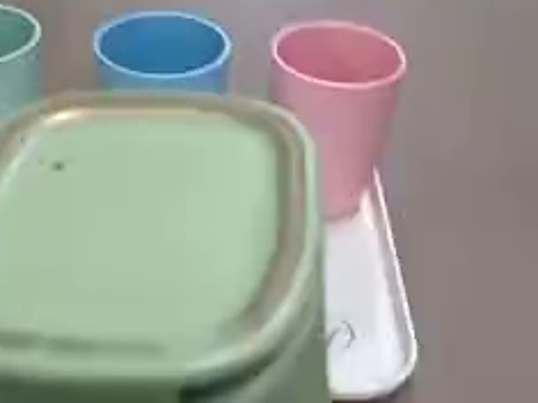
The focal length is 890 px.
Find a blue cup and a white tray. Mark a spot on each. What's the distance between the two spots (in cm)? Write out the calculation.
Blue cup: at (179, 53), depth: about 54.8 cm
White tray: at (372, 335), depth: about 47.9 cm
Difference in the image plane: about 19.6 cm
Depth difference = 54.8 - 47.9 = 6.9 cm
Total distance = sqrt(difference in the image plane^2 + depth difference^2) = sqrt(19.6^2 + 6.9^2) = 20.8 cm
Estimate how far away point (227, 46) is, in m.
0.512
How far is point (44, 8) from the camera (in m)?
0.776
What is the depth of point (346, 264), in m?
0.524
